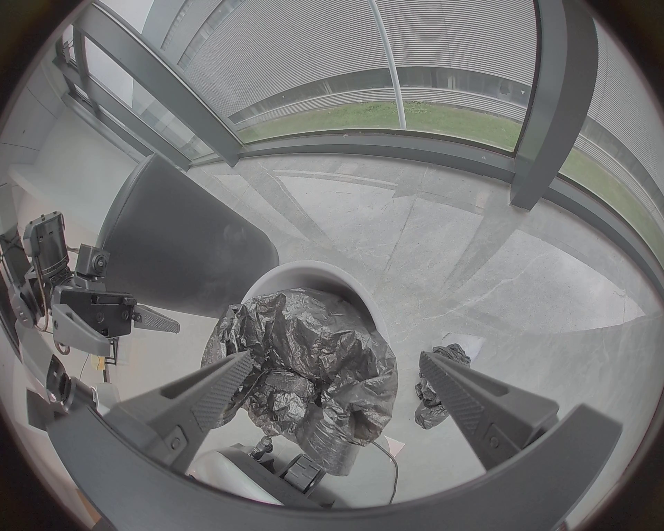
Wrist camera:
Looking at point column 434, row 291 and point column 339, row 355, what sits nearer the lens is point column 339, row 355.
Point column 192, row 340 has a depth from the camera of 0.63 meters.
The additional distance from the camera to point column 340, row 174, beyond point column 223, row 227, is 0.23 meters.
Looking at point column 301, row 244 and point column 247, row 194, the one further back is point column 247, row 194.
